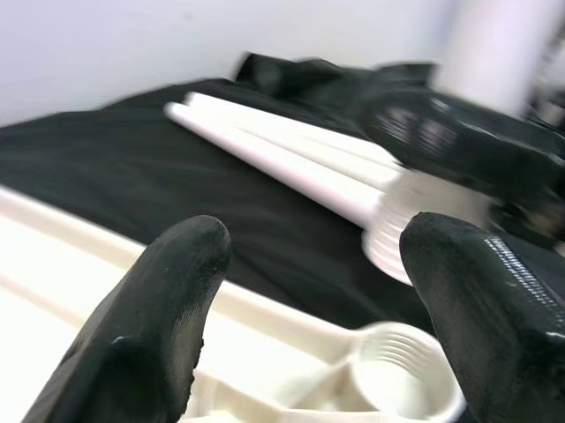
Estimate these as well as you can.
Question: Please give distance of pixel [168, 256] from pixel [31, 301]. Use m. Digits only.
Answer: 0.219

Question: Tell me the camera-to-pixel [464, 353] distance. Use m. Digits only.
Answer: 0.071

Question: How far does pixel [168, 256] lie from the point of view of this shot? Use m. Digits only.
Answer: 0.071

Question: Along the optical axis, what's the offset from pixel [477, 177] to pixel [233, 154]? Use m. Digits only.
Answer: 0.283

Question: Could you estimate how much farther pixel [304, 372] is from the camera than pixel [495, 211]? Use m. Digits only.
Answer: 0.039

